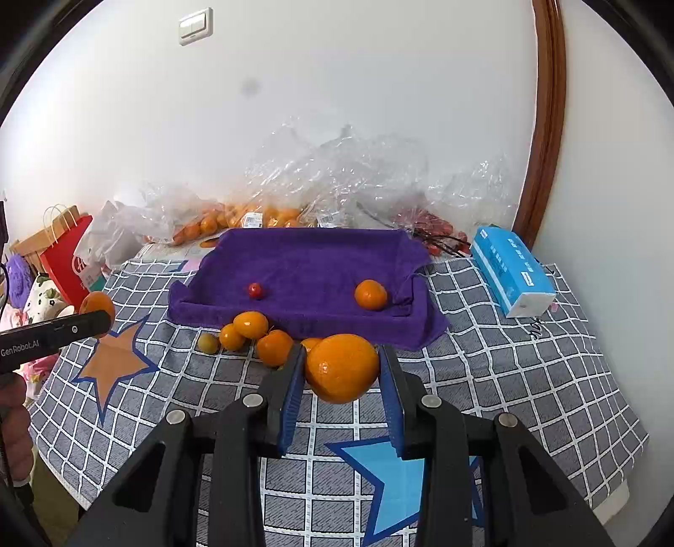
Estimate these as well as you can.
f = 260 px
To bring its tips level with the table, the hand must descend 13.8cm.
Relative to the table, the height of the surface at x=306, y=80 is 30.0cm.
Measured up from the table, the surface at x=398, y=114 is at 22.2cm.
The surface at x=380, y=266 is 0.0cm above the table.
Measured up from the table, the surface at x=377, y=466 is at 0.0cm.
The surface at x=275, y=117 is 22.4cm above the table.
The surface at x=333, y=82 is 29.0cm above the table.
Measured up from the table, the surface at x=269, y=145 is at 17.1cm.
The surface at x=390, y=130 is 18.5cm above the table.
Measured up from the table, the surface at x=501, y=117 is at 25.8cm.
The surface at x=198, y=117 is 26.2cm above the table.
